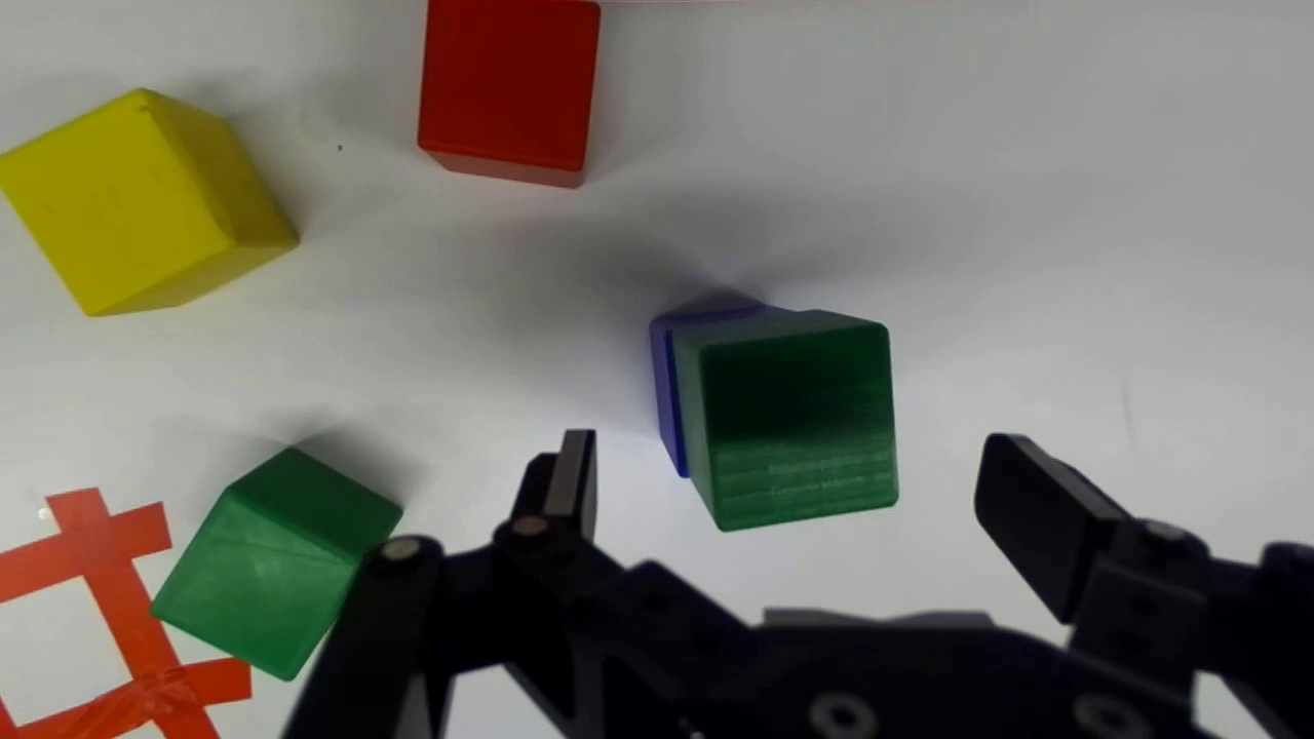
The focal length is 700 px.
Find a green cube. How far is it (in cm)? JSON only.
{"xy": [801, 431], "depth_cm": 17.9}
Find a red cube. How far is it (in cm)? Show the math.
Pixel: (508, 82)
Edge pixels: (421, 81), (591, 95)
Size in the image = sqrt((591 - 421)**2 + (95 - 81)**2) = 171 px
Real size ~ 5.0 cm
Distance from the camera = focal length * real size / size in the image = 700 * 5.0 / 171 = 20.5 cm
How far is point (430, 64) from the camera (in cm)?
20.5
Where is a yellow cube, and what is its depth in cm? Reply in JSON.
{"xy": [134, 206], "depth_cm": 20.2}
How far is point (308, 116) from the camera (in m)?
0.249
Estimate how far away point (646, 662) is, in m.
0.081
